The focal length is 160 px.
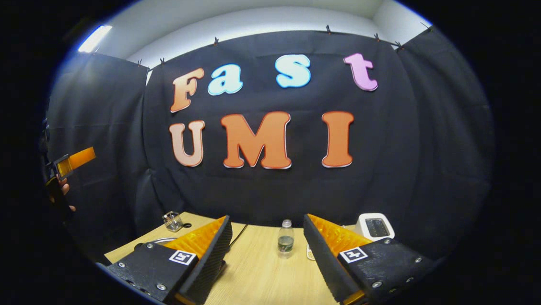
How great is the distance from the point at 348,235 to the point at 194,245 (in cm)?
10.6

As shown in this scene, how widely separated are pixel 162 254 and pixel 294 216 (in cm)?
67.5

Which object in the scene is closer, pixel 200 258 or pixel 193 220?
pixel 200 258

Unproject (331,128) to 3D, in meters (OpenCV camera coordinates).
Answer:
(0.235, -0.106, 0.577)

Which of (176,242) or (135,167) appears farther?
(135,167)

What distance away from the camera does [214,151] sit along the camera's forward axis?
678mm

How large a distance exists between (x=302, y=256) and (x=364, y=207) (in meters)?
0.383

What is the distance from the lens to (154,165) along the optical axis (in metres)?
0.754

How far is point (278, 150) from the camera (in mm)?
624

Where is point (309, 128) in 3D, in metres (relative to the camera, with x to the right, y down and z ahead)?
(0.150, -0.109, 0.596)

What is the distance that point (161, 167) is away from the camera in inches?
29.35

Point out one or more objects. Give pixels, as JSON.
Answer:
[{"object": "bottle", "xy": [286, 239]}, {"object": "table", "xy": [264, 273]}]

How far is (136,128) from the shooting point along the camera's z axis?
0.740 metres

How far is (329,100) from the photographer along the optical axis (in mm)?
558

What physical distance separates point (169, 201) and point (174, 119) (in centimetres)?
52.9

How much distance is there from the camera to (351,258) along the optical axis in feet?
0.184

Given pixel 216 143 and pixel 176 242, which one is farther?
pixel 216 143

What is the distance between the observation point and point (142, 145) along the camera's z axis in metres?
0.759
